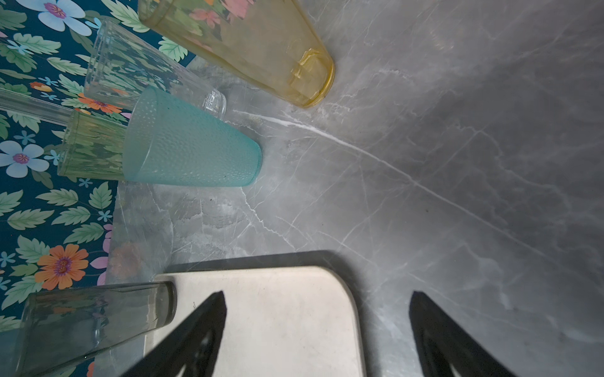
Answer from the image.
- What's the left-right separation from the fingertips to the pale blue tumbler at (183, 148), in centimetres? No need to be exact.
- left: 11cm
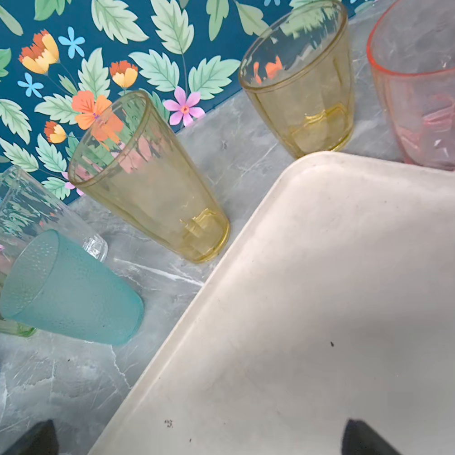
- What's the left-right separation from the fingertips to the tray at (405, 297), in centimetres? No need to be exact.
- right: 14cm
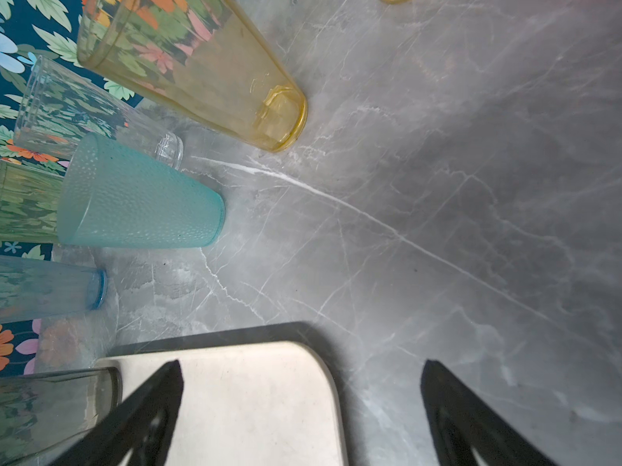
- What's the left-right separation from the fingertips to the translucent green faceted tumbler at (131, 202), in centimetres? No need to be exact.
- left: 12cm
